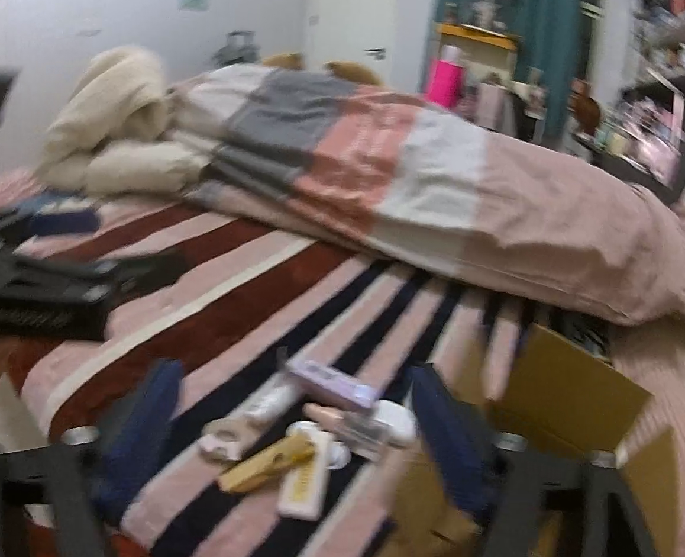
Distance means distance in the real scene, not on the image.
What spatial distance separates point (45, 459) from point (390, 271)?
58.0 centimetres

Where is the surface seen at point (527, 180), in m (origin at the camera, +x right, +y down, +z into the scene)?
(0.336, -0.169, 0.578)

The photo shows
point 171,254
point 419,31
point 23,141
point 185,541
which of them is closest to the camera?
point 171,254

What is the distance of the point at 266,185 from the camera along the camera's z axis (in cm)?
64.9

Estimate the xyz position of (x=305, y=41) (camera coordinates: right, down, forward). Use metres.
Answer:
(-0.282, -2.282, 2.970)

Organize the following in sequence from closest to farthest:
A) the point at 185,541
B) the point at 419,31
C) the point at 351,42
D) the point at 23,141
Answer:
the point at 185,541, the point at 23,141, the point at 419,31, the point at 351,42

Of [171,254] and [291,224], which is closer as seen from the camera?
[171,254]

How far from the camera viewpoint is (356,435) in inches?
12.67

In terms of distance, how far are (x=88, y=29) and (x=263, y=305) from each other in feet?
7.208

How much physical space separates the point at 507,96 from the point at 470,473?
82.37 inches

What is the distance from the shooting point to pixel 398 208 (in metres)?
0.592

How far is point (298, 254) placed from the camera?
1.962 ft

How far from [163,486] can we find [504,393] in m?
0.289

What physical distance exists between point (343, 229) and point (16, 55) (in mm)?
2084

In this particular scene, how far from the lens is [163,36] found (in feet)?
5.976

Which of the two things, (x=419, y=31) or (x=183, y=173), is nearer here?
(x=183, y=173)

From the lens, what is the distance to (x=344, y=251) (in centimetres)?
63.7

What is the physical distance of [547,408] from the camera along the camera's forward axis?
24.1cm

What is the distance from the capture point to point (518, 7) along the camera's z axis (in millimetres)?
1921

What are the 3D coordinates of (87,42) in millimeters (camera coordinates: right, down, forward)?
(-1443, -1404, 1409)

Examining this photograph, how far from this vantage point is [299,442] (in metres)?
0.280

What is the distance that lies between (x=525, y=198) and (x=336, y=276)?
34.6 cm

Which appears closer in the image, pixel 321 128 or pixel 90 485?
pixel 90 485
